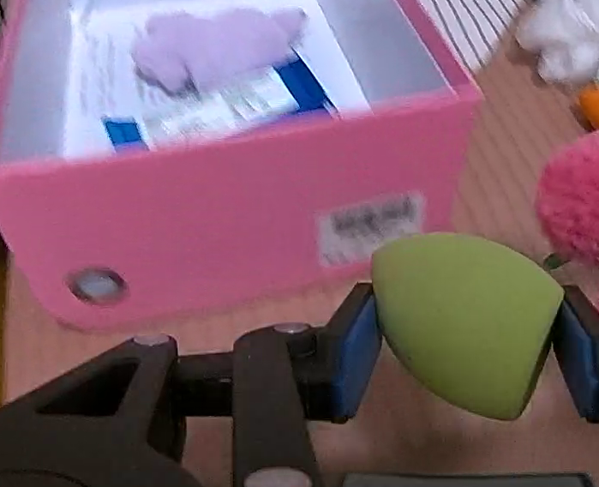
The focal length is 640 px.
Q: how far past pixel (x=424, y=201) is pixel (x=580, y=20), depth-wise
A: roughly 92 mm
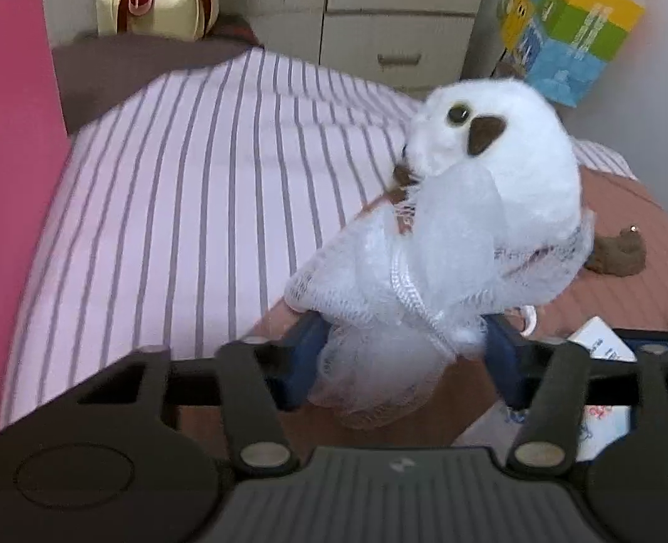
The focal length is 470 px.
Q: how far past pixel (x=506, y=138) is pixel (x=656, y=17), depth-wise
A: roughly 259 mm
